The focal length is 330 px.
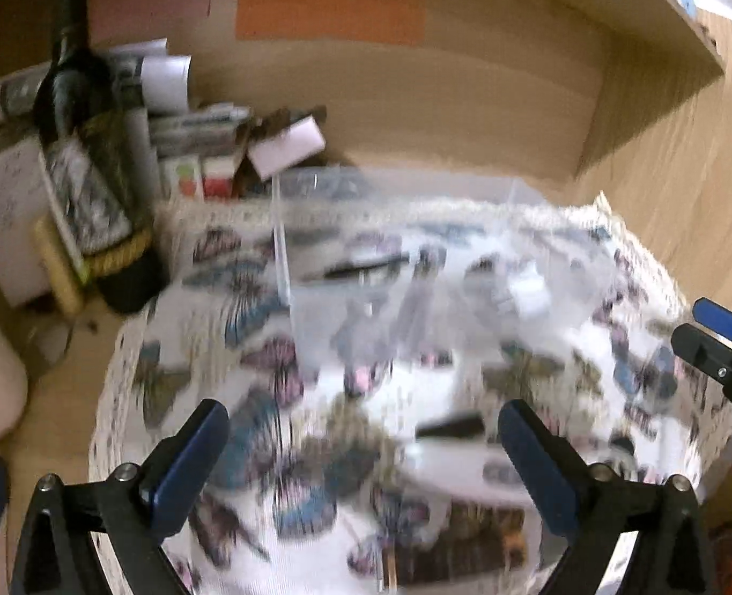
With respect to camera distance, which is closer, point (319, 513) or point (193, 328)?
point (319, 513)

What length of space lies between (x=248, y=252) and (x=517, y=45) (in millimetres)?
421

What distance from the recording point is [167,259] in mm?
269

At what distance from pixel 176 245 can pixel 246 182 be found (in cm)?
9.2

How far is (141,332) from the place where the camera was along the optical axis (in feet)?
0.683

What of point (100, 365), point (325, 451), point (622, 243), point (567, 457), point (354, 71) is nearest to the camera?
point (567, 457)

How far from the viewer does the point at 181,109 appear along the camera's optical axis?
0.709 feet

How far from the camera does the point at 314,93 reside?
320 millimetres

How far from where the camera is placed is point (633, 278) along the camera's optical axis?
0.346 metres

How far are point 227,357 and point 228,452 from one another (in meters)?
0.067

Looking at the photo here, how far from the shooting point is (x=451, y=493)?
0.499 feet

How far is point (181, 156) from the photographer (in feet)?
0.749

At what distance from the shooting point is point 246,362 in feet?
0.667

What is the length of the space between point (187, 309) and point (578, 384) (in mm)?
310

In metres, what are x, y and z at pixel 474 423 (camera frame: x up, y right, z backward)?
(-0.078, 0.068, -0.187)

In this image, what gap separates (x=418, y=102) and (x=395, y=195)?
145 millimetres

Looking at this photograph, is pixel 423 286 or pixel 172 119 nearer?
pixel 423 286

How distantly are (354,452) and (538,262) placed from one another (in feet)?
0.860

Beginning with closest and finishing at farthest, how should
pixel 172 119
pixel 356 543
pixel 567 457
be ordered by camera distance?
pixel 567 457 → pixel 356 543 → pixel 172 119

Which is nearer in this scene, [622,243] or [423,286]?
[423,286]

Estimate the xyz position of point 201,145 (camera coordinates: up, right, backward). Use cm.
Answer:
(12.8, -13.6, -22.9)

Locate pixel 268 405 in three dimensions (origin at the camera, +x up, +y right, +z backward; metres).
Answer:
(-0.064, -0.058, -0.183)

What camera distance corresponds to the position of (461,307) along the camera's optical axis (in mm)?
192
